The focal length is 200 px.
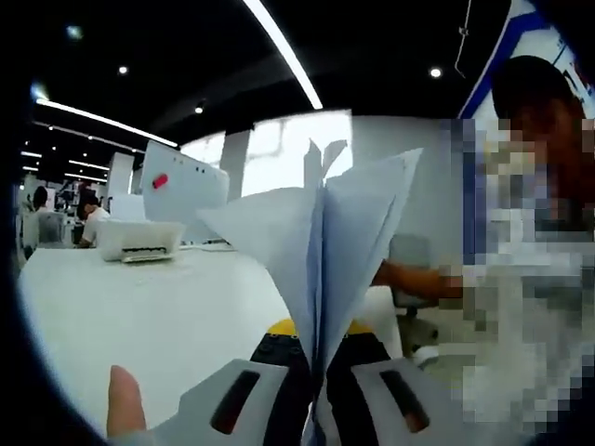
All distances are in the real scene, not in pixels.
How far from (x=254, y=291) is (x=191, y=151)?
4.677 meters

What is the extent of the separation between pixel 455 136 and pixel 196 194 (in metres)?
3.205

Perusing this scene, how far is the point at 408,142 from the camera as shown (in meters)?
2.325

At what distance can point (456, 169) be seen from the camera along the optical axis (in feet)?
6.681

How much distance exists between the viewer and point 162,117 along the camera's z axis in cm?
248.5

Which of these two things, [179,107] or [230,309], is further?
[179,107]

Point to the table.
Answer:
[139, 307]

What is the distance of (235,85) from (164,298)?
9.977 feet

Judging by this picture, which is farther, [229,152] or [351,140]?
[229,152]

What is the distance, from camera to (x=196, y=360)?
16.5 centimetres

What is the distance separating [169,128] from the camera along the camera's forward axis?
117.58 inches

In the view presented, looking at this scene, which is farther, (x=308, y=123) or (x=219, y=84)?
(x=308, y=123)

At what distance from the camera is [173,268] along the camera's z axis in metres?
0.533

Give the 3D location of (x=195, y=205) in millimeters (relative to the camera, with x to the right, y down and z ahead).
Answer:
(-873, -139, 1258)

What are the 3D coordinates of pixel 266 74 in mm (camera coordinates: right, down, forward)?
(-653, -2072, 2064)

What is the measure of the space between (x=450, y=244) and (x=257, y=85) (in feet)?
11.236

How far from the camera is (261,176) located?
307.3 centimetres

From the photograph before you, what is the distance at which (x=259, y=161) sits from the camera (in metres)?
3.119
